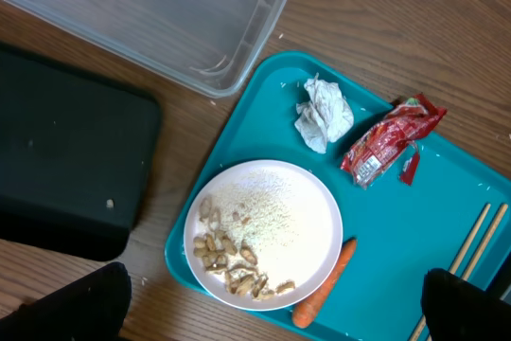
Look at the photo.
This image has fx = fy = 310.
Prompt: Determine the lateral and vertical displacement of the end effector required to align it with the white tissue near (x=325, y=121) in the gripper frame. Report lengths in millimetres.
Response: Right 52 millimetres; down 24 millimetres.

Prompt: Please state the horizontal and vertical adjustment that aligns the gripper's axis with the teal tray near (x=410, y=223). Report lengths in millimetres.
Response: Right 174 millimetres; down 165 millimetres.

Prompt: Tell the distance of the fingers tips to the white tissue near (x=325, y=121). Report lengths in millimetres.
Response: 253 millimetres.

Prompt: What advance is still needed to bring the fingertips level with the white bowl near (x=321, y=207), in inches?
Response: 9.6 inches.

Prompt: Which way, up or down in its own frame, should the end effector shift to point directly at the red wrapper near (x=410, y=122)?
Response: Down.

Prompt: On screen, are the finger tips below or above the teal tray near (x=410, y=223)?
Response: Below.

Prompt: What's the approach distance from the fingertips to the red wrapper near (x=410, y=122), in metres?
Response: 0.270 metres.

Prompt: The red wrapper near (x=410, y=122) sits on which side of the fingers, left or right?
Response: Right.

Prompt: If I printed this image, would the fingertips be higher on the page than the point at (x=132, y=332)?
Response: Yes.

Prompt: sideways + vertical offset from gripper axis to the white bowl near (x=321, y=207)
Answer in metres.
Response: Right 0.053 metres; down 0.131 metres.

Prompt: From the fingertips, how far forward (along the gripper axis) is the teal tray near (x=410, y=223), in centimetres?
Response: 26.1 centimetres.

